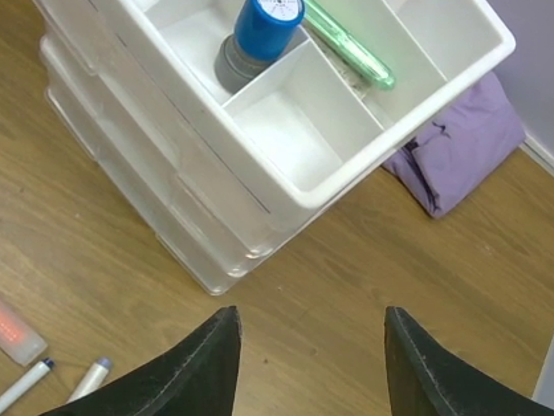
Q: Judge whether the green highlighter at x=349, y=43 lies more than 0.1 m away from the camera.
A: Yep
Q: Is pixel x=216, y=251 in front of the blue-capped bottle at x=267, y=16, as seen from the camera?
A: Nope
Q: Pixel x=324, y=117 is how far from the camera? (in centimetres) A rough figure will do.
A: 30
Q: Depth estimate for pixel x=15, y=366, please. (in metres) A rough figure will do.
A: 0.40
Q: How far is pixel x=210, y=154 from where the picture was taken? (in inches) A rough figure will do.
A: 12
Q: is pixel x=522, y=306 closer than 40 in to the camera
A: Yep
